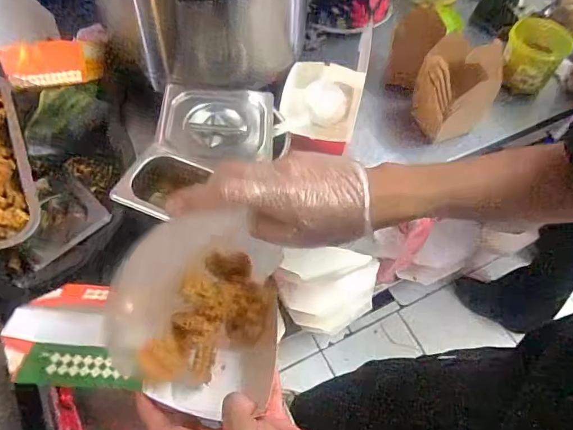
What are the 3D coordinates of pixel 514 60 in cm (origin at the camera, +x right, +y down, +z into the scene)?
(42.9, -28.9, 82.8)

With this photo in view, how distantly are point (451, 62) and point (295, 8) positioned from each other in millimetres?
311

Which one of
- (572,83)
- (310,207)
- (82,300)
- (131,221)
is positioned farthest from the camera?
(572,83)

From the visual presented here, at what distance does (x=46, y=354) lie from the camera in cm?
39.5

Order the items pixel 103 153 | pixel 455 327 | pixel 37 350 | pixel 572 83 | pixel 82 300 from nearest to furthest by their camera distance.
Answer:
pixel 37 350 < pixel 82 300 < pixel 103 153 < pixel 572 83 < pixel 455 327

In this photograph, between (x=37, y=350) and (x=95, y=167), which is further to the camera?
(x=95, y=167)

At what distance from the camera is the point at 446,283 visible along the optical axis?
143.3 centimetres

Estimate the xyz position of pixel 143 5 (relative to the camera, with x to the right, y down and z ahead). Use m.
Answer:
(-0.201, -0.296, 0.649)

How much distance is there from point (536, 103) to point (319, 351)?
3.007 feet

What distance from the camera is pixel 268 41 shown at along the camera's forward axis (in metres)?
0.88

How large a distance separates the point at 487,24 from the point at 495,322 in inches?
35.76

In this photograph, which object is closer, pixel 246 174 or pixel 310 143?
pixel 246 174

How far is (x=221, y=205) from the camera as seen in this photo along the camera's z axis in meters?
0.34

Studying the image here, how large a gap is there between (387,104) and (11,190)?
0.61 m

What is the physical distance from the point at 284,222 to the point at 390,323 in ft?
3.92

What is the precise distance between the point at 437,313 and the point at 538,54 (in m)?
0.87

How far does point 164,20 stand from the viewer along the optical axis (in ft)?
2.18

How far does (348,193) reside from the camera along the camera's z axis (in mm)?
350

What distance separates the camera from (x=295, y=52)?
0.94 metres

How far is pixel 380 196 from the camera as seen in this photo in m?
0.36

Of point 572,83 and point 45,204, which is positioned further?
point 572,83

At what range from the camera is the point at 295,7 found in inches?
33.87

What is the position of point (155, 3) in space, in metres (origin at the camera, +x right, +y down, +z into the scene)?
(-0.183, -0.296, 0.640)
